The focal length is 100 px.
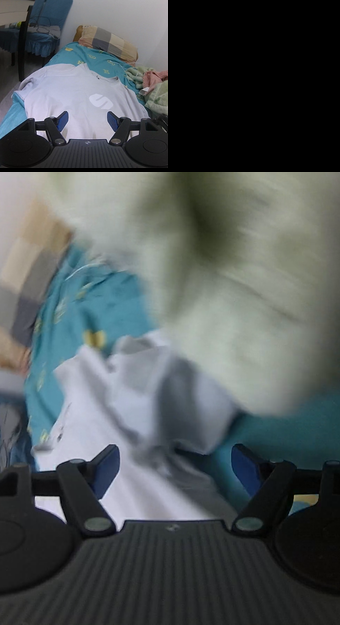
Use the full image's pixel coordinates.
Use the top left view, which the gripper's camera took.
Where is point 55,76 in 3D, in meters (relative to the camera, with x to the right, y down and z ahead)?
(-0.112, -0.029, 0.375)

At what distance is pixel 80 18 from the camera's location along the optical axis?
1024 millimetres

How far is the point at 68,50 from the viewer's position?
0.693 m

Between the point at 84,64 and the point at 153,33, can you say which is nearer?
the point at 84,64

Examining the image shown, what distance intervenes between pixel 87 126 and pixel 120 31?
1.228 m

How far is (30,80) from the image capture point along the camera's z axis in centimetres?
34.7

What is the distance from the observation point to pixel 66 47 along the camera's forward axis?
773 mm

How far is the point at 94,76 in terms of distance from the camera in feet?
1.529

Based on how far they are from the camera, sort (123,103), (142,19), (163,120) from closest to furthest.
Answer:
(163,120), (123,103), (142,19)

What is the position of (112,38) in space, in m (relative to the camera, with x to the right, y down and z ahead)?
(0.304, -0.504, 0.944)

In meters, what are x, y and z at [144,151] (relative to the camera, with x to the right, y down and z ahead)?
(0.037, 0.041, 0.040)

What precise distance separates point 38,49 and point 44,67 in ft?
1.974

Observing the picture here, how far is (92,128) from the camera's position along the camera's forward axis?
25.2 centimetres

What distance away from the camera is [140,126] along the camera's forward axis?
0.072m

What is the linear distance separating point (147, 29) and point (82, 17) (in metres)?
0.880

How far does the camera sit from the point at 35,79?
1.069 feet

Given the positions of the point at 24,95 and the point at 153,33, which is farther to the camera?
the point at 153,33

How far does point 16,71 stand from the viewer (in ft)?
2.954

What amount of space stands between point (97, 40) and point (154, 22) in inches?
37.43

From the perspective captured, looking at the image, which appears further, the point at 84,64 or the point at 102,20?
the point at 102,20

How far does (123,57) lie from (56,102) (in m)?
0.916

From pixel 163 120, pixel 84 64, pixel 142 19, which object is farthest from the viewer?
pixel 142 19

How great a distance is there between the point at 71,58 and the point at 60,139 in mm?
569
